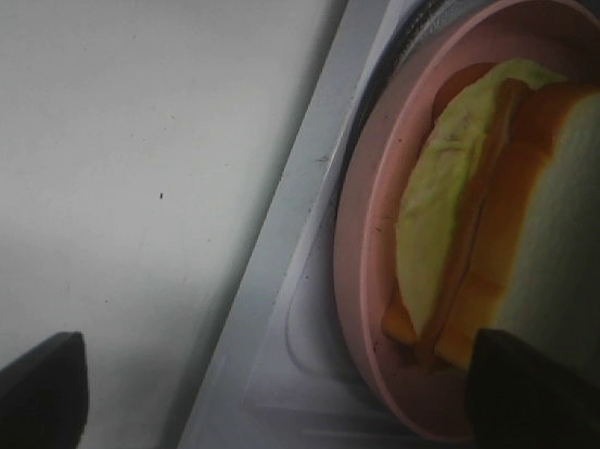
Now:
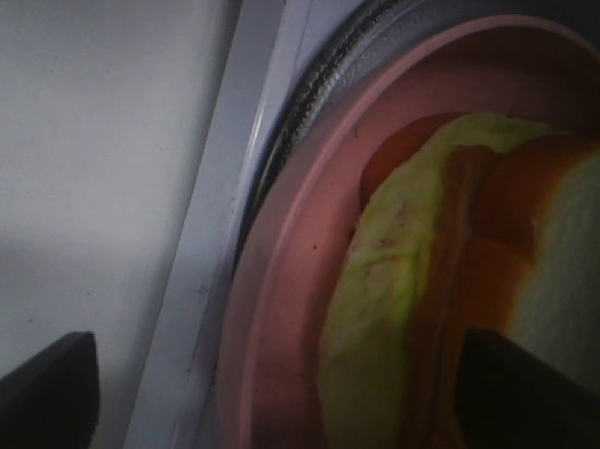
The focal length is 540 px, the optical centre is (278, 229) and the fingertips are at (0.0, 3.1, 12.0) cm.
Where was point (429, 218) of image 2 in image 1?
[482, 125]
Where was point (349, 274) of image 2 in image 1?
[427, 155]
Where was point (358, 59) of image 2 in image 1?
[443, 14]
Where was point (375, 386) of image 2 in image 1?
[432, 238]
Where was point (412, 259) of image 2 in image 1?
[468, 152]
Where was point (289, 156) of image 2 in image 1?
[393, 73]
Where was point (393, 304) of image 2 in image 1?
[451, 181]
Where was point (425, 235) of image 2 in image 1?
[479, 136]
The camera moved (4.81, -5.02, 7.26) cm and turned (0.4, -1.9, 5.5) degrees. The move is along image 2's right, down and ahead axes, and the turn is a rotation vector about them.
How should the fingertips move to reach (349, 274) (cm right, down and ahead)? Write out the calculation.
Same point in image 1: (427, 155)
Lens distortion: small
Corrected for the turn = (427, 155) rotated by (-0.4, 1.9, -5.5) degrees = (439, 143)
Parallax in y = 143 - 274 = -131 px
Pixels from centre = 143 - 229 = -86 px
Depth = (focal length * move down - pixels from centre * move ahead) / parallax = (540 * (-5.02) - (-86) * 7.26) / (-131) = (-2710.8 - (-624.36)) / (-131) = -2086.44 / (-131) = 15.9 cm
Right of the camera = (x - centre x) * depth / focal length = (349 - 278) * 15.9 / 540 = 2.1 cm
Down from the camera = (y - centre y) * depth / focal length = (274 - 229) * 15.9 / 540 = 1.3 cm
From the fingertips = (right, down, depth) - fingertips = (2.1, 1.3, 15.9) - (0.0, 3.1, 12.0) = (2.1, -1.8, 3.9) cm
If I closed now, would that point be between the fingertips? no
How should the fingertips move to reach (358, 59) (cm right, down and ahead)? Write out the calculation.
Same point in image 1: (443, 14)
Lens distortion: small
Corrected for the turn = (443, 14) rotated by (-0.4, 1.9, -5.5) degrees = (441, 0)
Parallax in x = 441 - 358 = 83 px
Pixels from centre = 441 - 278 = 163 px
Depth = (focal length * move right - pixels from centre * move ahead) / parallax = (540 * 4.81 - 163 * 7.26) / 83 = (2597.4 - 1183.38) / 83 = 1414.02 / 83 = 17.0 cm
Right of the camera = (x - centre x) * depth / focal length = (358 - 278) * 17.0 / 540 = 2.5 cm
Down from the camera = (y - centre y) * depth / focal length = (59 - 229) * 17.0 / 540 = -5.4 cm
From the fingertips = (right, down, depth) - fingertips = (2.5, -5.4, 17.0) - (0.0, 3.1, 12.0) = (2.5, -8.5, 5.0) cm
If I closed now, would that point be between the fingertips? no
